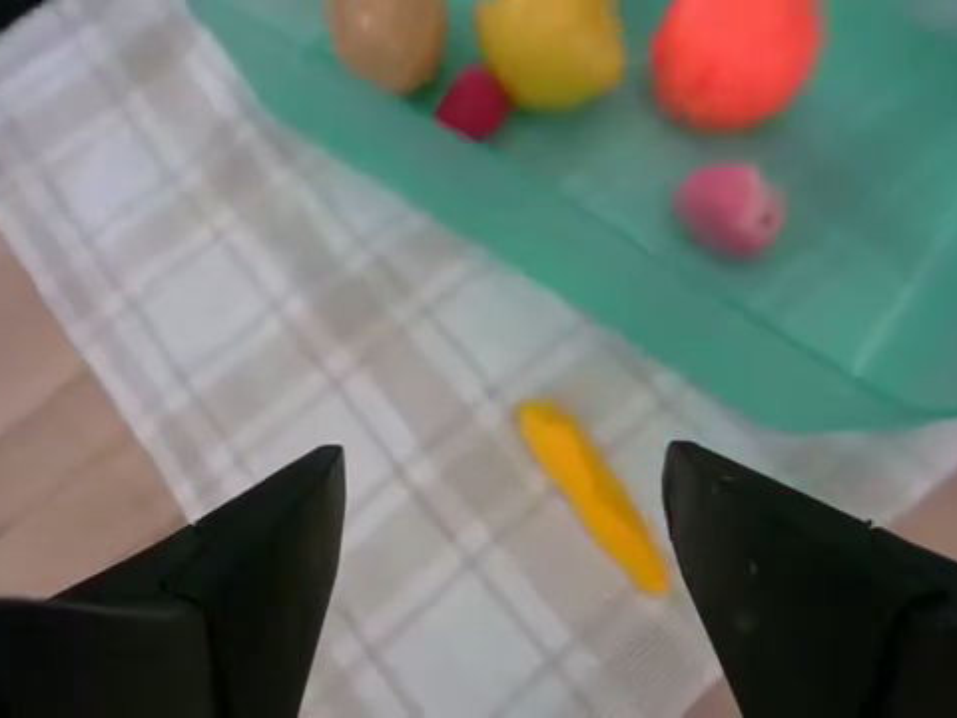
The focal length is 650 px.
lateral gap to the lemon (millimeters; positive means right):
27
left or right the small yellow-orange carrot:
right
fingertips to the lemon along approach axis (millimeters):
132
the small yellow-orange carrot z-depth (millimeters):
187
